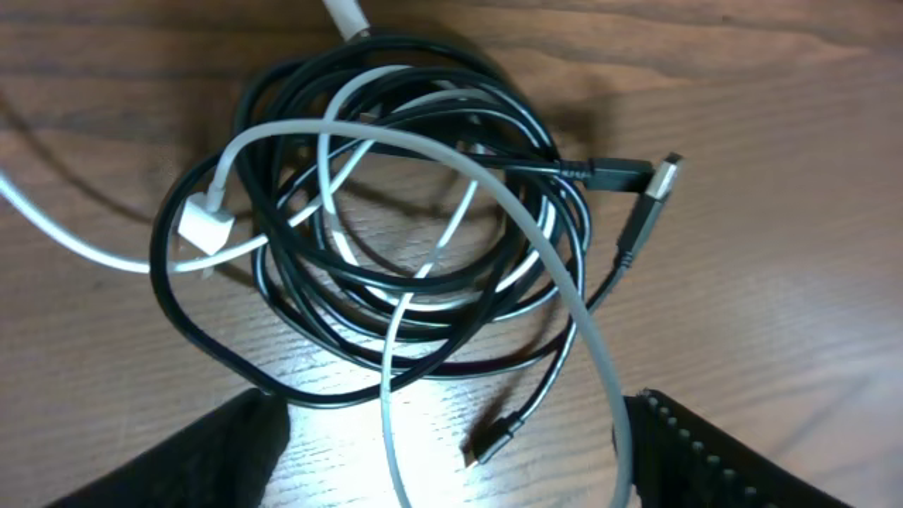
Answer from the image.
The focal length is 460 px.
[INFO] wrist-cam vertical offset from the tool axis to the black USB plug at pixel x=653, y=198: Up: 20 mm.
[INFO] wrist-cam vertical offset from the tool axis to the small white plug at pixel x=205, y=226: Up: 17 mm.
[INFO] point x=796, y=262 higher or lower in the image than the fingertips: Higher.
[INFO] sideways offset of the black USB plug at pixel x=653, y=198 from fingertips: Right: 70 mm.
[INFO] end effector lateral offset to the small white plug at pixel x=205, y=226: Left: 78 mm.
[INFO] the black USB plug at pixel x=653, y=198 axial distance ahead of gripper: 81 mm.
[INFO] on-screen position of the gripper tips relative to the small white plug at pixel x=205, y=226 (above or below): Below.
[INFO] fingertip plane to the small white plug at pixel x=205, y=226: 63 mm.
